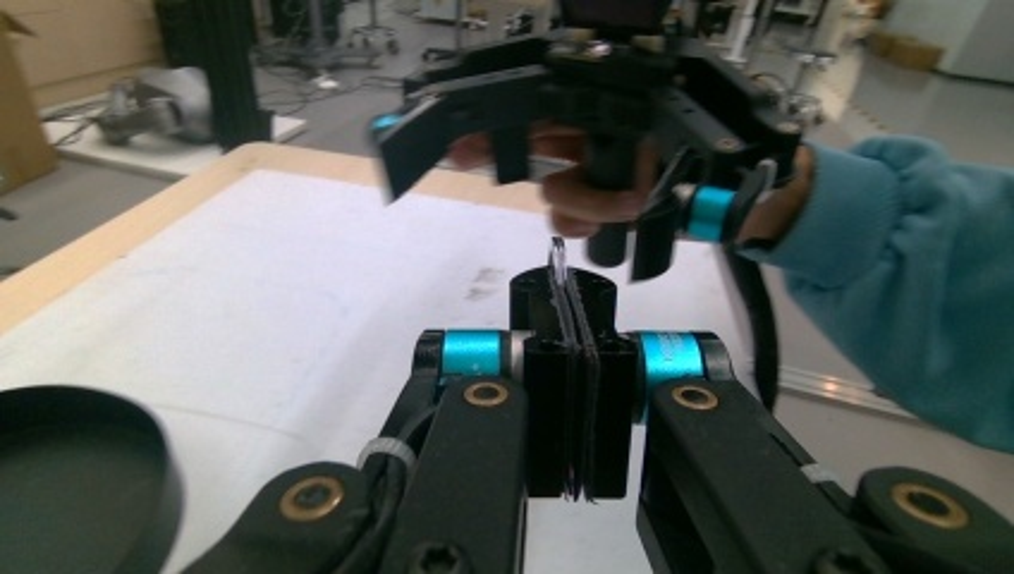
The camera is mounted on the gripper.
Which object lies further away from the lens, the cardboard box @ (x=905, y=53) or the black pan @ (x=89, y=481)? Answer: the cardboard box
